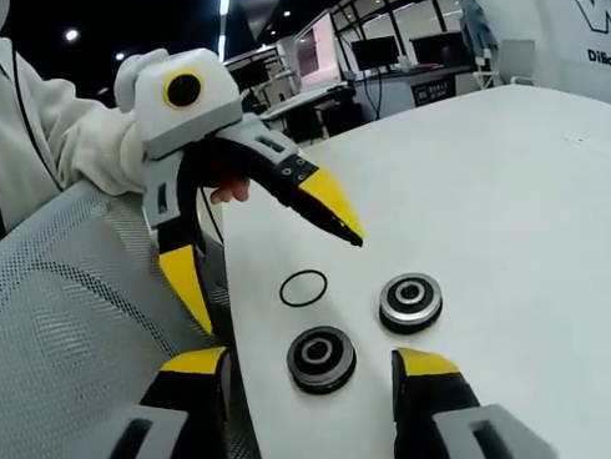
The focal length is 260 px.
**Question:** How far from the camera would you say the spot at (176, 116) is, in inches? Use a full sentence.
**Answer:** Along the camera's viewing axis, the spot at (176, 116) is 5.8in out.

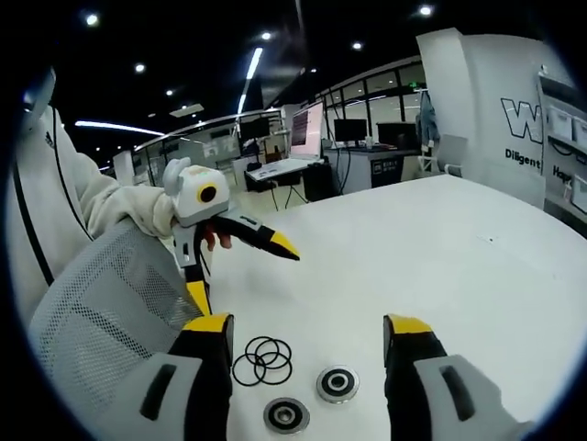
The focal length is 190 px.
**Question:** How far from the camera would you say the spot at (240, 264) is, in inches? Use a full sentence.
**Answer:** Along the camera's viewing axis, the spot at (240, 264) is 14.8in out.

